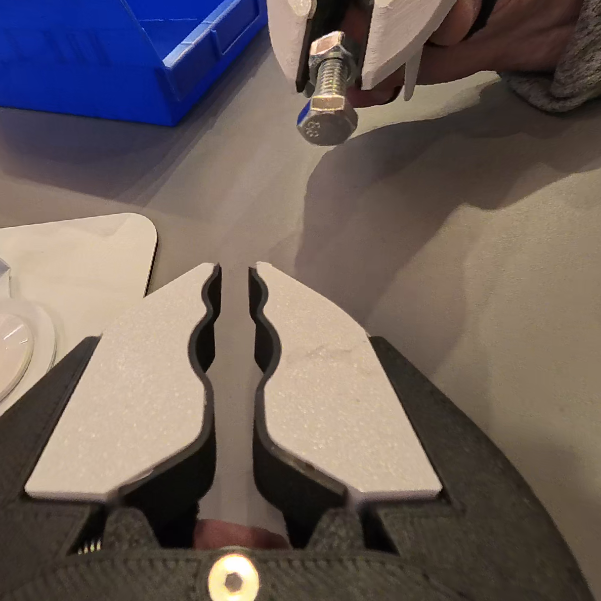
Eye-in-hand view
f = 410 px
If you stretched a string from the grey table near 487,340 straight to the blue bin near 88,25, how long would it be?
311 millimetres
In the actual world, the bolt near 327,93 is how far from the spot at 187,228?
148 millimetres
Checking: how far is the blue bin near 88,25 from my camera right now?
258 millimetres
